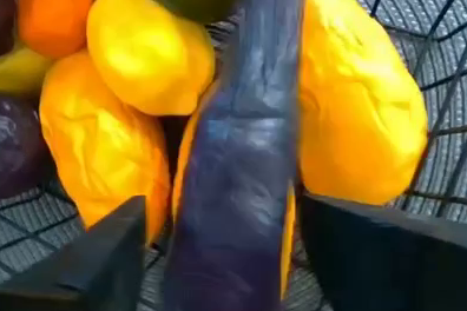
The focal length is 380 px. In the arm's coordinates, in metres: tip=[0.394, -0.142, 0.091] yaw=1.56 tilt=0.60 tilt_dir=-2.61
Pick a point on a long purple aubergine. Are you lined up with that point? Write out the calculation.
Long purple aubergine: at (221, 308)
Going straight down, the gripper lands at: (226, 209)
Error right in the picture ≈ 0.001 m
Error up in the picture ≈ -0.025 m
Picture right, in the arm's axes = (cos(yaw), sin(yaw)) = (cos(1.56), sin(1.56)) = (0.011, 1.000)
Picture up, in the arm's axes = (-sin(yaw), cos(yaw)) = (-1.000, 0.011)
Move = error right * picture right + error up * picture up = 0.001 * (0.011, 1.000) + (-0.025) * (-1.000, 0.011) = (0.025, 0.001) m
New position = tip + move = (0.394, -0.142) + (0.025, 0.001) = (0.419, -0.141) m
Distance to move = sqrt(0.025^2 + 0.001^2) = 0.025 m
Lined up (within 0.02 m)? 0.025 >= 0.02, so no
